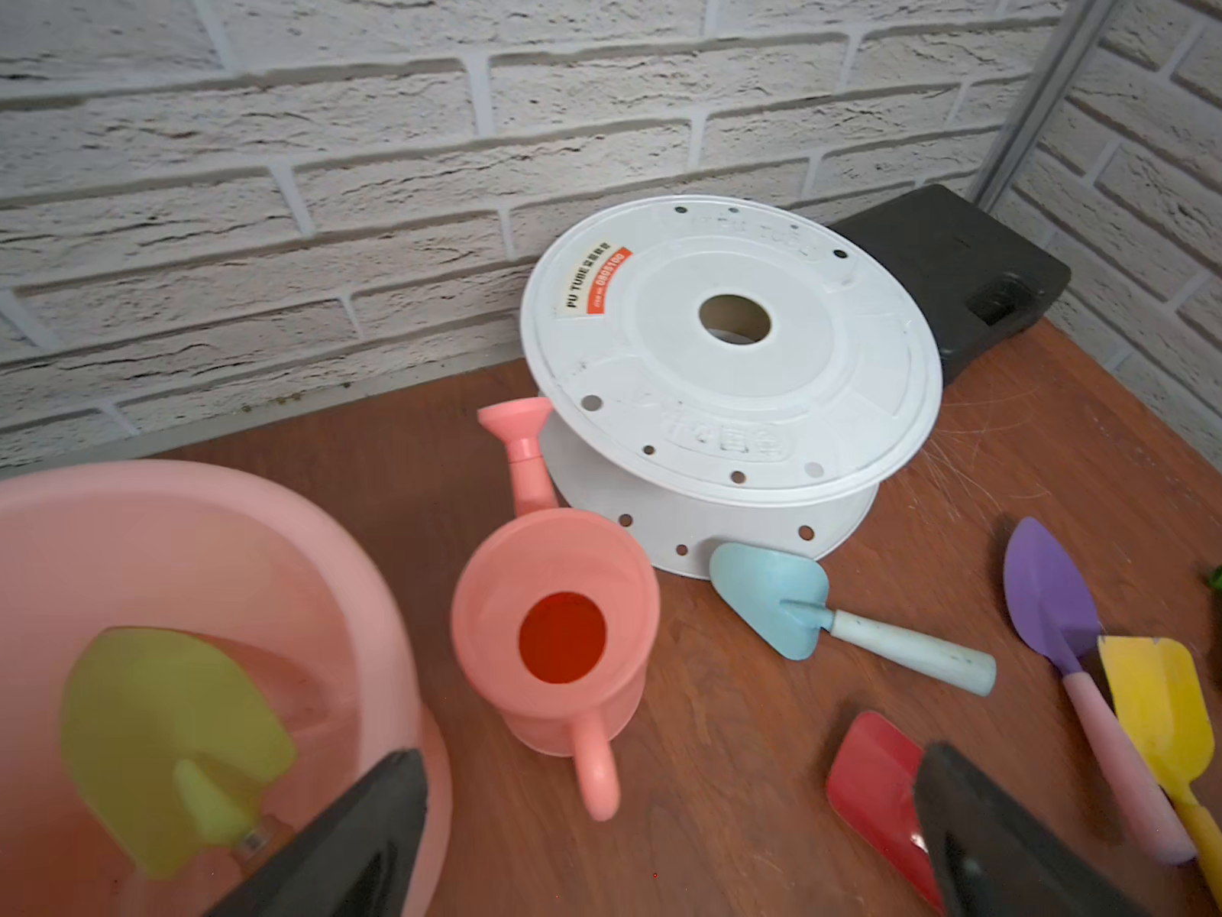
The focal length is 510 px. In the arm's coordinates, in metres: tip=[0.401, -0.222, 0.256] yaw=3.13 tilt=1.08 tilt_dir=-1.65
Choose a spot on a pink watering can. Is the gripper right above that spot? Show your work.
Pink watering can: pixel (554, 613)
Where the gripper would land: (617, 824)
Error right in the image ≈ -0.039 m
Error up in the image ≈ 0.074 m
Image right, in the arm's axes = (cos(yaw), sin(yaw)) = (cos(3.13), sin(3.13)) = (-1.000, 0.012)
Image up, in the arm's axes = (-sin(yaw), cos(yaw)) = (-0.012, -1.000)
Move = error right × image right + error up × image up = -0.039 × (-1.000, 0.012) + 0.074 × (-0.012, -1.000) = (0.038, -0.074) m
New position = tip + move = (0.401, -0.222) + (0.038, -0.074) = (0.439, -0.296) m
Length of the move = √(0.038² + (-0.074)²) = 0.083 m
Lined up (within 0.02 m)? 0.083 ≥ 0.02, so no
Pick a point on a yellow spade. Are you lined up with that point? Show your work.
Yellow spade: pixel (177, 743)
Where the gripper would land: (617, 824)
Error right in the image ≈ -0.188 m
Error up in the image ≈ 0.023 m
Image right, in the arm's axes = (cos(yaw), sin(yaw)) = (cos(3.13), sin(3.13)) = (-1.000, 0.012)
Image up, in the arm's axes = (-sin(yaw), cos(yaw)) = (-0.012, -1.000)
Move = error right × image right + error up × image up = -0.188 × (-1.000, 0.012) + 0.023 × (-0.012, -1.000) = (0.188, -0.025) m
New position = tip + move = (0.401, -0.222) + (0.188, -0.025) = (0.589, -0.247) m
Length of the move = √(0.188² + (-0.025)²) = 0.190 m
Lined up (within 0.02 m)? 0.190 ≥ 0.02, so no
